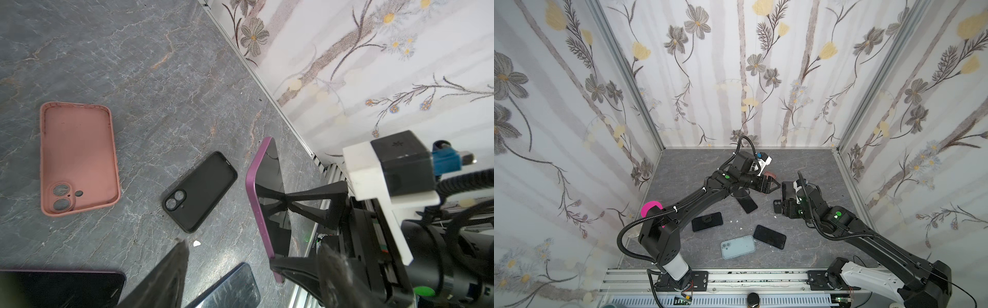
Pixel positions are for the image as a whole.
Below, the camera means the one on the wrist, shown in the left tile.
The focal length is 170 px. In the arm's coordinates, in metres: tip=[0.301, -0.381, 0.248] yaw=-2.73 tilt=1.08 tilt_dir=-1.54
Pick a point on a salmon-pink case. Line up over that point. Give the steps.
Salmon-pink case: pixel (77, 157)
Spot straight below the gripper: (161, 251)
Offset right in the image ≈ -0.132 m
Offset up in the image ≈ 0.109 m
Image right, in the arm's axes = (cos(yaw), sin(yaw)) = (cos(-2.73), sin(-2.73)) = (-0.916, -0.400)
Image up, in the arm's axes = (-sin(yaw), cos(yaw)) = (0.400, -0.916)
Move = offset right × image right + offset up × image up = -0.132 × (-0.916, -0.400) + 0.109 × (0.400, -0.916) = (0.165, -0.047) m
Goal = tip + move = (0.301, -0.381) + (0.165, -0.047) = (0.466, -0.428) m
Distance to move = √(0.165² + (-0.047)²) = 0.172 m
Lined up to begin with (within 0.02 m)? 0.172 ≥ 0.02, so no
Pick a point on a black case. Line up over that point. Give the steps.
Black case: pixel (199, 192)
Spot straight below the gripper: (161, 251)
Offset right in the image ≈ 0.047 m
Offset up in the image ≈ 0.093 m
Image right, in the arm's axes = (cos(yaw), sin(yaw)) = (cos(-2.73), sin(-2.73)) = (-0.916, -0.400)
Image up, in the arm's axes = (-sin(yaw), cos(yaw)) = (0.400, -0.916)
Move = offset right × image right + offset up × image up = 0.047 × (-0.916, -0.400) + 0.093 × (0.400, -0.916) = (-0.006, -0.104) m
Goal = tip + move = (0.301, -0.381) + (-0.006, -0.104) = (0.295, -0.485) m
Distance to move = √((-0.006)² + (-0.104)²) = 0.104 m
Lined up to begin with (within 0.02 m)? 0.104 ≥ 0.02, so no
